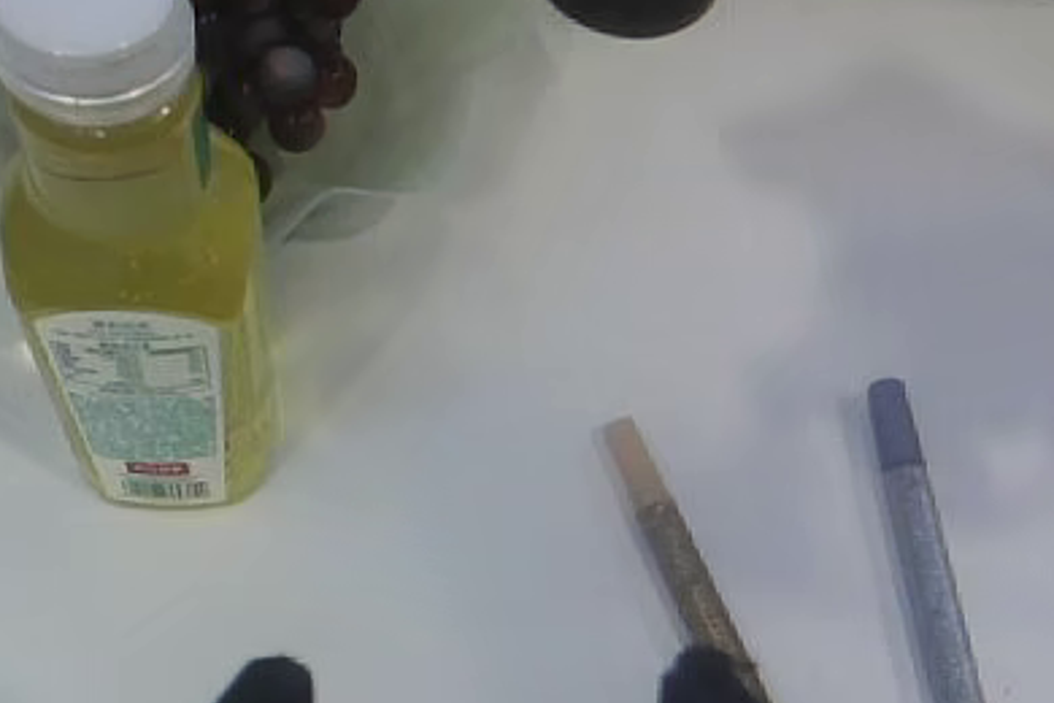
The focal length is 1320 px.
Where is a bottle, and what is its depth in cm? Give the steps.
Pixel: (131, 204)
Edges: (1, 223), (257, 200)
Apparent size = sqrt((257 - 1)^2 + (223 - 200)^2) = 257 px
Real size: about 6.0 cm
Depth = focal length * real size / apparent size = 1320 * 6.0 / 257 = 30.8 cm
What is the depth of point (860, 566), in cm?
44.0
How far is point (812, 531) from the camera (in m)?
0.444
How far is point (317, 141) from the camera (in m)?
0.456
